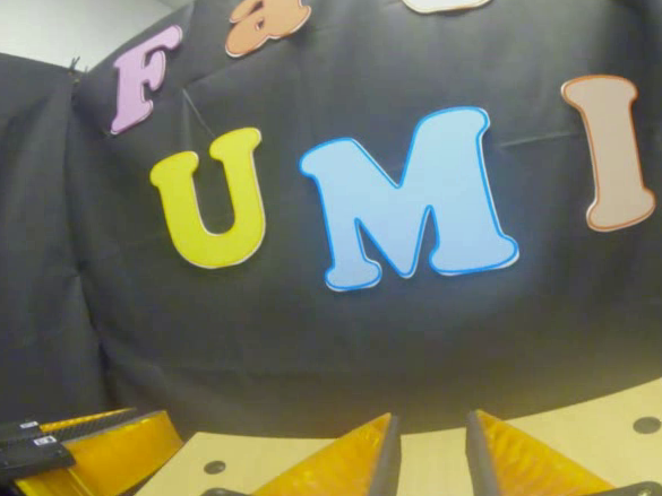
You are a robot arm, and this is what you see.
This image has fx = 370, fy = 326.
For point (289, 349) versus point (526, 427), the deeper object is point (289, 349).
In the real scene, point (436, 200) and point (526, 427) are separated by 49 centimeters, point to point.
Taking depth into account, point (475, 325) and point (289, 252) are 37 centimeters apart.
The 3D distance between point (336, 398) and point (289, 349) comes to 15 centimeters.
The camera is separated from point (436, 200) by 58 centimeters.
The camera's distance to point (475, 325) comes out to 59 centimeters.
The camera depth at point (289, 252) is 68 centimeters.
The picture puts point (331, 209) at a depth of 64 centimeters.
